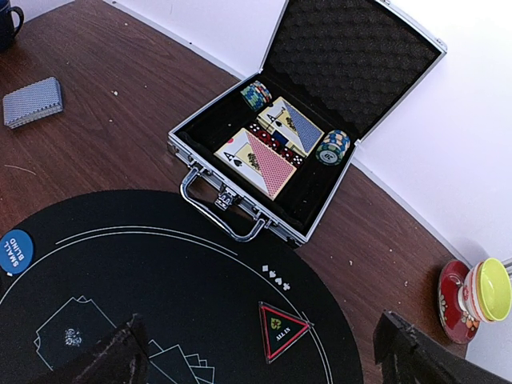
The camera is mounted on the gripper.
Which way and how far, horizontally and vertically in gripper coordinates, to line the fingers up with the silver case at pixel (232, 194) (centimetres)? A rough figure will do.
3 cm to the left and 4 cm down

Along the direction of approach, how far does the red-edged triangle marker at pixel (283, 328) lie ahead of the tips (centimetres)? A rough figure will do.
13 cm

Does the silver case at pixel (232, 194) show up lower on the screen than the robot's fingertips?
no

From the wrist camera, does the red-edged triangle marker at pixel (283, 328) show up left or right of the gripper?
right

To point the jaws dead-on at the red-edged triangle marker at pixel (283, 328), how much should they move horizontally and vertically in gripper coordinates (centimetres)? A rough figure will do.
2 cm to the right and 16 cm down

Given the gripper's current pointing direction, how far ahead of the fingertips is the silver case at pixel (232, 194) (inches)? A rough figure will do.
8 in

